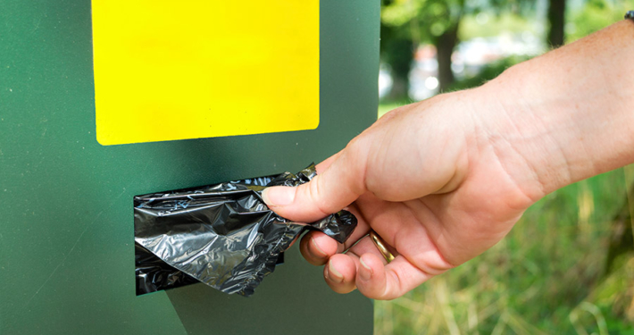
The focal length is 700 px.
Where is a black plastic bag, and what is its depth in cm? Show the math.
Position in the image: (220, 234)
Edges: (137, 248), (352, 214)
Apparent size = √((352 − 137)² + (248 − 214)²) = 218 px
True size ≈ 14.5 cm
Distance from the camera = focal length × true size ÷ apparent size = 700 × 14.5 ÷ 218 = 46.6 cm
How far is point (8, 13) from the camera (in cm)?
40.6
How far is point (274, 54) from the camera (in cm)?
50.7
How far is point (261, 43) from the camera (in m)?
0.50
